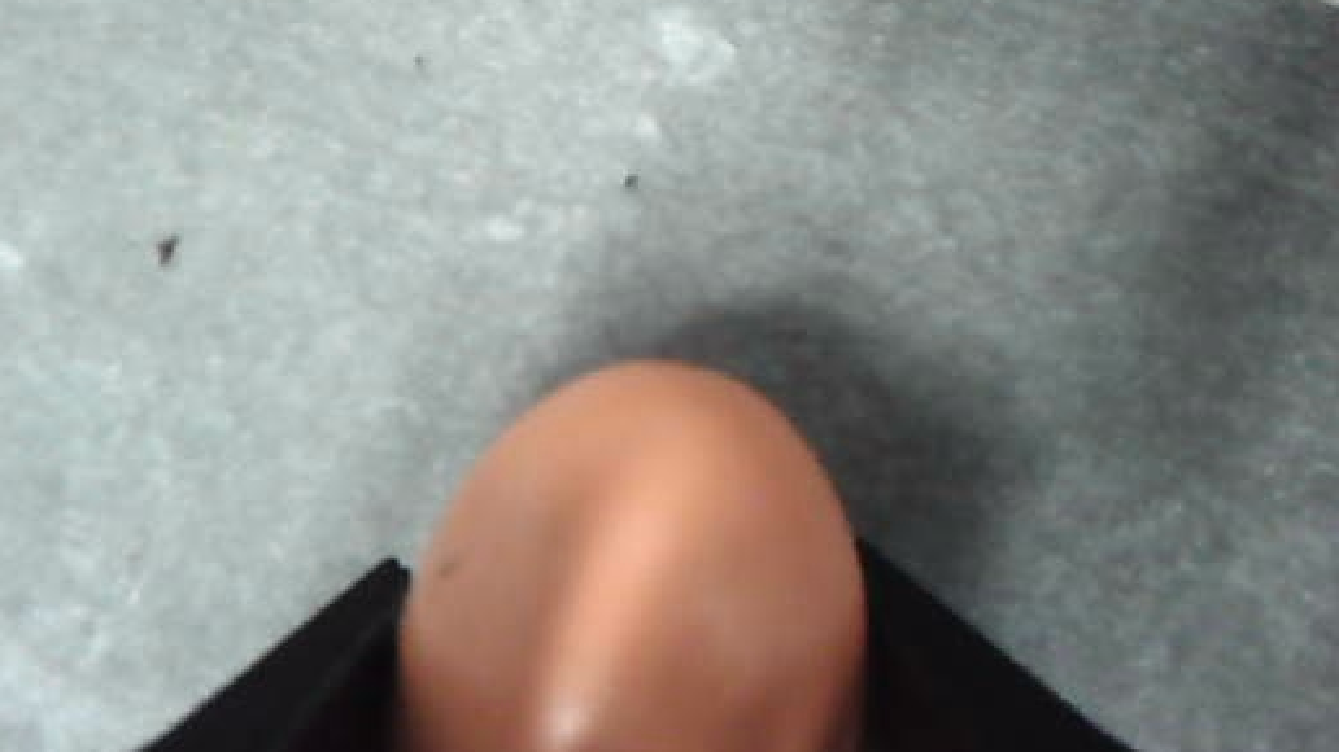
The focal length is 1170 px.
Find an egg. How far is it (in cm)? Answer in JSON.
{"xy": [631, 631], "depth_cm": 8.8}
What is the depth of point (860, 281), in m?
0.128
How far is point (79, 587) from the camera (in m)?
0.142
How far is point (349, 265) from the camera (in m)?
0.138
